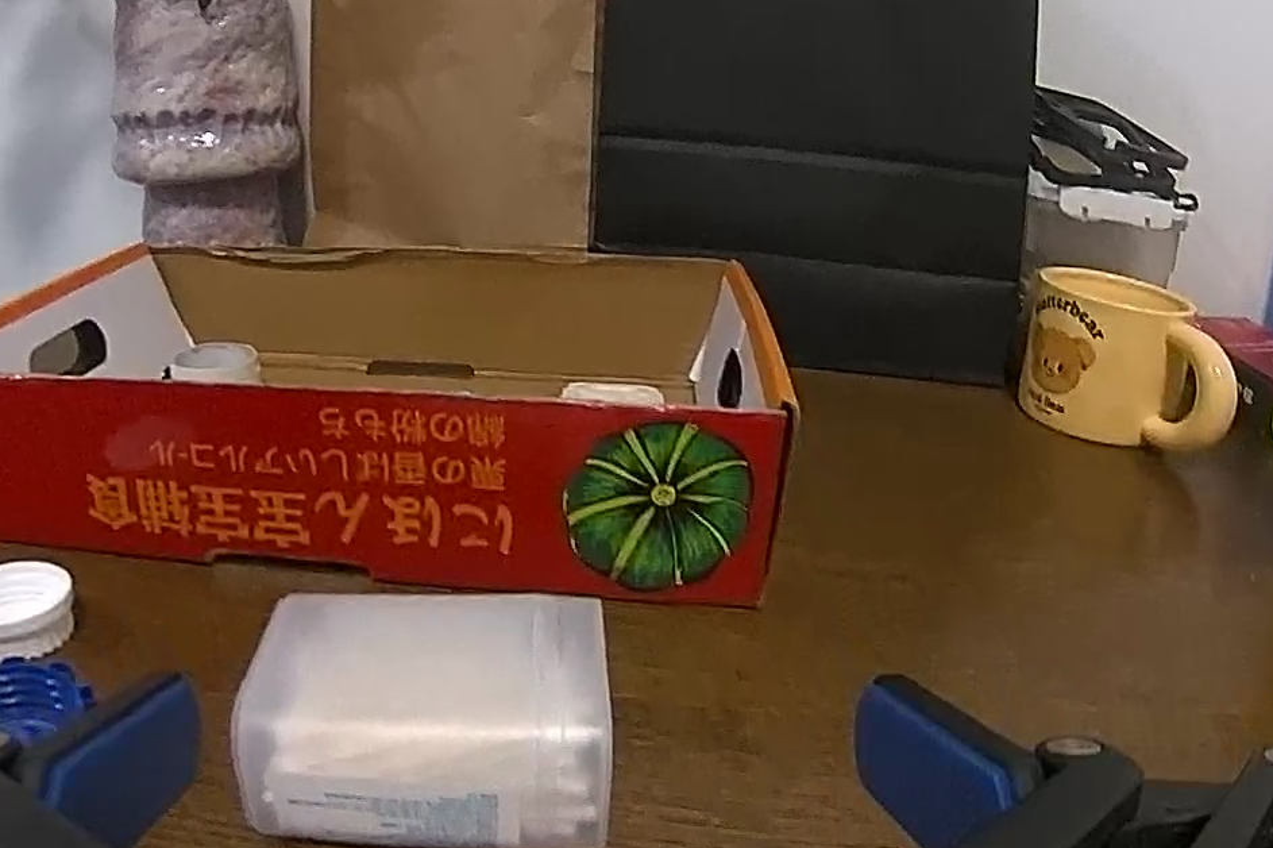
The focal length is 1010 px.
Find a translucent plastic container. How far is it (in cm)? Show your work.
Position in the image: (429, 717)
Opposite edges: (231, 720), (613, 727)
Apparent size = √((613 - 231)² + (727 - 720)²) = 382 px
Real size ≈ 8.2 cm
Depth = focal length · real size / apparent size = 1010 · 8.2 / 382 = 21.7 cm
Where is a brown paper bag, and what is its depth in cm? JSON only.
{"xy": [456, 85], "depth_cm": 60.3}
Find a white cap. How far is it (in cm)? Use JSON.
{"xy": [12, 609], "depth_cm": 27.6}
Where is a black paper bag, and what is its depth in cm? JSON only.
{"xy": [811, 92], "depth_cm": 52.0}
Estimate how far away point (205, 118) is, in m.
0.593
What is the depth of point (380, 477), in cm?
31.4
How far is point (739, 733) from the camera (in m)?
0.261
